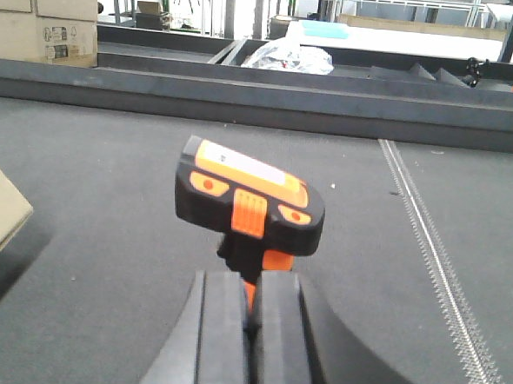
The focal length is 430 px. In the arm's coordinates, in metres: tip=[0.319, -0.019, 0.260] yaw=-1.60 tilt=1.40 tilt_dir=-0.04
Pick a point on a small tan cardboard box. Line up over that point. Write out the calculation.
Small tan cardboard box: at (2, 209)
Spot straight below the gripper: (250, 295)
Error right in the picture ≈ -0.213 m
Error up in the picture ≈ 0.239 m
Picture right, in the arm's axes = (cos(yaw), sin(yaw)) = (cos(-1.60), sin(-1.60)) = (-0.029, -1.000)
Picture up, in the arm's axes = (-sin(yaw), cos(yaw)) = (1.000, -0.029)
Move = error right × picture right + error up × picture up = -0.213 × (-0.029, -1.000) + 0.239 × (1.000, -0.029) = (0.245, 0.206) m
Goal = tip + move = (0.319, -0.019) + (0.245, 0.206) = (0.564, 0.187) m
Length of the move = √(0.245² + 0.206²) = 0.320 m
Lined up before the move (within 0.02 m)? 0.320 ≥ 0.02, so no
